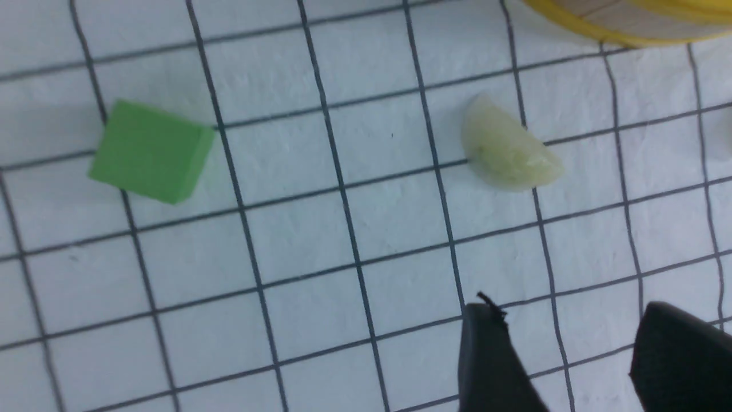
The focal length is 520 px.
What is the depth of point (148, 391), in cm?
25.1
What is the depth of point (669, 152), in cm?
28.5
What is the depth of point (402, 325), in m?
0.27
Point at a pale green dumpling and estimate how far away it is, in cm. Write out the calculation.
Location: (505, 151)
Edges: (462, 116), (540, 185)
Span in pixels = √((540 - 462)² + (185 - 116)²) = 104 px
Real span ≈ 5.5 cm
Depth = focal length · real span / span in pixels = 520 · 5.5 / 104 = 27.5 cm
